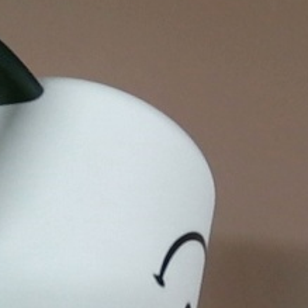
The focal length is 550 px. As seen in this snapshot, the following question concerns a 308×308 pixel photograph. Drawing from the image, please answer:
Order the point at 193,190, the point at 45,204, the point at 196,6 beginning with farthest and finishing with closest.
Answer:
the point at 196,6
the point at 193,190
the point at 45,204

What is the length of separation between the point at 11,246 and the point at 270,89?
381 mm

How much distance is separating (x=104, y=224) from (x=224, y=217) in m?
0.327

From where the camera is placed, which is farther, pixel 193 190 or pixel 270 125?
pixel 270 125

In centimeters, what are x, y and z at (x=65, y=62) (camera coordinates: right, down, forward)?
(-7.5, -7.8, 48.8)

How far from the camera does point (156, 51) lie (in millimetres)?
485

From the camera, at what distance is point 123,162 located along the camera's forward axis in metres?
0.143

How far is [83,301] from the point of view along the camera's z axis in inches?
4.76

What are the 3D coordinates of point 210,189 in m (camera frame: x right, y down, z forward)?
(0.017, 0.011, 0.165)

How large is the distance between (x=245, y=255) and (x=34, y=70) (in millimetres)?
239

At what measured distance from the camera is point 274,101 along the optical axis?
1.540ft

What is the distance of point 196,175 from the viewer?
0.520 ft

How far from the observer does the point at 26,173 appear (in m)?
0.136

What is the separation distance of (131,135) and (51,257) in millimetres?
42

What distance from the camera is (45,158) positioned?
13.8cm

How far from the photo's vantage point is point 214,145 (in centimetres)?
46.4

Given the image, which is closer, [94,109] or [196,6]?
[94,109]

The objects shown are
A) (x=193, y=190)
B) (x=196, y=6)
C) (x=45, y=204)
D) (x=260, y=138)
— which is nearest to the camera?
(x=45, y=204)

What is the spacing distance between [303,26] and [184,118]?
5.32 inches

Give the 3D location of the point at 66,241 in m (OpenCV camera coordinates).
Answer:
(-0.020, 0.020, 0.127)

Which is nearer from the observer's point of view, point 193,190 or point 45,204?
point 45,204

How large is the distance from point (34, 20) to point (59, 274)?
1.345 ft

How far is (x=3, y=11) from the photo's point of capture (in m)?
0.501
